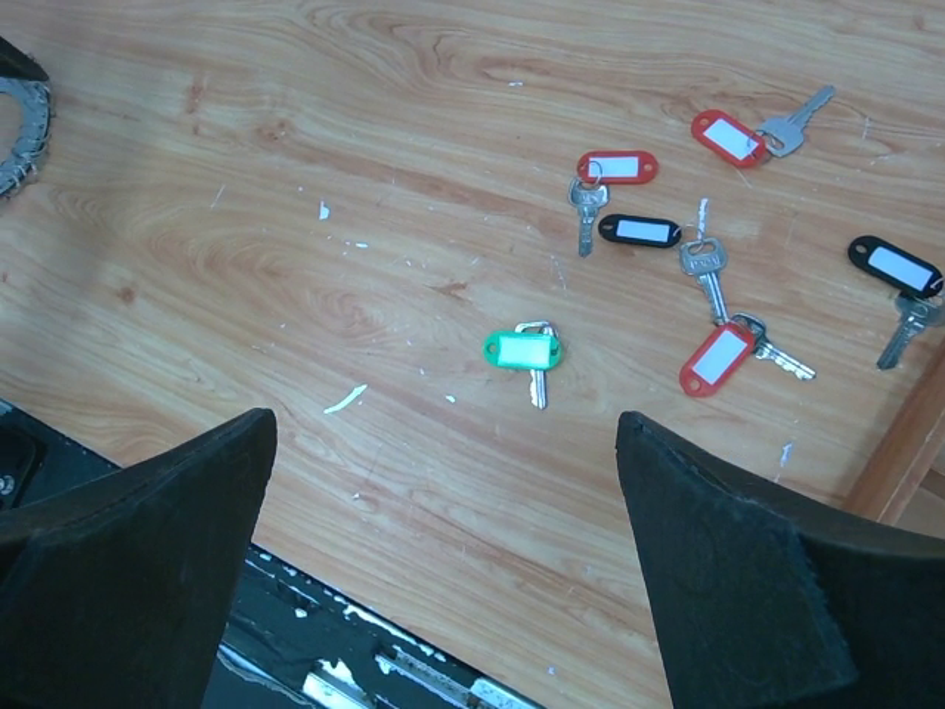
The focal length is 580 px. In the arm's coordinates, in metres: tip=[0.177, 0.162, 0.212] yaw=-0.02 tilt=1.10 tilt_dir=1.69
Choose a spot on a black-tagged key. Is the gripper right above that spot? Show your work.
Black-tagged key: pixel (617, 228)
Where the gripper would land: (540, 455)
Gap right in the image ≈ 0.051 m
Gap up in the image ≈ 0.134 m
Image right, in the arm's axes = (cos(yaw), sin(yaw)) = (cos(-0.02), sin(-0.02)) = (1.000, -0.020)
Image up, in the arm's axes = (-sin(yaw), cos(yaw)) = (0.020, 1.000)
Move = gap right · image right + gap up · image up = 0.051 · (1.000, -0.020) + 0.134 · (0.020, 1.000) = (0.054, 0.133) m
Target = tip + move = (0.177, 0.162) + (0.054, 0.133) = (0.231, 0.295) m
Length of the move = √(0.054² + 0.133²) = 0.144 m
Lined up (within 0.02 m)? 0.144 ≥ 0.02, so no
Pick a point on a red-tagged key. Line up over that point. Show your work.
Red-tagged key: pixel (733, 141)
Where the gripper would land: (540, 455)
Gap right in the image ≈ 0.120 m
Gap up in the image ≈ 0.183 m
Image right, in the arm's axes = (cos(yaw), sin(yaw)) = (cos(-0.02), sin(-0.02)) = (1.000, -0.020)
Image up, in the arm's axes = (-sin(yaw), cos(yaw)) = (0.020, 1.000)
Move = gap right · image right + gap up · image up = 0.120 · (1.000, -0.020) + 0.183 · (0.020, 1.000) = (0.124, 0.181) m
Target = tip + move = (0.177, 0.162) + (0.124, 0.181) = (0.301, 0.343) m
Length of the move = √(0.124² + 0.181²) = 0.219 m
Lined up before the move (within 0.02 m)? 0.219 ≥ 0.02, so no
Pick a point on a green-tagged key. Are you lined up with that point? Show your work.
Green-tagged key: pixel (510, 350)
Where the gripper would land: (540, 455)
Gap right in the image ≈ -0.016 m
Gap up in the image ≈ 0.062 m
Image right, in the arm's axes = (cos(yaw), sin(yaw)) = (cos(-0.02), sin(-0.02)) = (1.000, -0.020)
Image up, in the arm's axes = (-sin(yaw), cos(yaw)) = (0.020, 1.000)
Move = gap right · image right + gap up · image up = -0.016 · (1.000, -0.020) + 0.062 · (0.020, 1.000) = (-0.015, 0.062) m
Target = tip + move = (0.177, 0.162) + (-0.015, 0.062) = (0.162, 0.224) m
Length of the move = √((-0.015)² + 0.062²) = 0.064 m
Lined up (within 0.02 m)? 0.064 ≥ 0.02, so no
